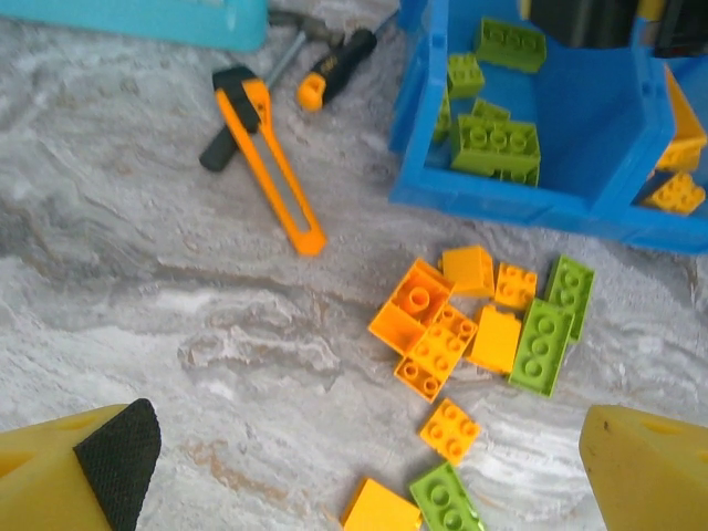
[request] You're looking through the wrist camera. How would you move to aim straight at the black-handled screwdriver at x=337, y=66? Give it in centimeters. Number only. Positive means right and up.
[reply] [-2.2, 6.6]
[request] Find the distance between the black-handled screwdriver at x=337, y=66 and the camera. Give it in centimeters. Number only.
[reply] 34.5
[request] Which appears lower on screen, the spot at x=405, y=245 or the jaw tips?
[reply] the jaw tips
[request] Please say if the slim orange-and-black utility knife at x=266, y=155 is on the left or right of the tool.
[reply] left
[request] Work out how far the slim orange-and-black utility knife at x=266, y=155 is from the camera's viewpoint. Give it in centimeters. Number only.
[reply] 31.8
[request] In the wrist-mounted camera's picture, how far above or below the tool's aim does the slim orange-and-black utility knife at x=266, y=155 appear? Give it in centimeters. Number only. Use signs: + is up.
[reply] 0.8
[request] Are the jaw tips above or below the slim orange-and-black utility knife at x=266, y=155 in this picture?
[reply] below
